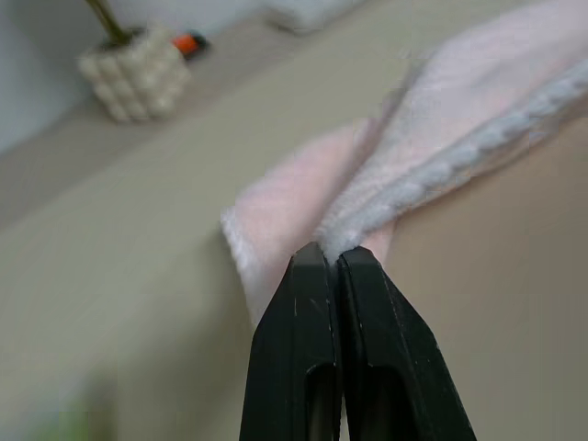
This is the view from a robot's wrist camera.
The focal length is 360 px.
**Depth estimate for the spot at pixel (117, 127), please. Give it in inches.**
~17.5 inches.

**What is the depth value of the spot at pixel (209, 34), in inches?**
~21.3 inches.

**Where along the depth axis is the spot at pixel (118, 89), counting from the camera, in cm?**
~40.2 centimeters.

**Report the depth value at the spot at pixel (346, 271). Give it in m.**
~0.077 meters.

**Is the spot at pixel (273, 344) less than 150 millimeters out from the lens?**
Yes.

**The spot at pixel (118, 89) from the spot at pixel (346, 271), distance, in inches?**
~16.5 inches.

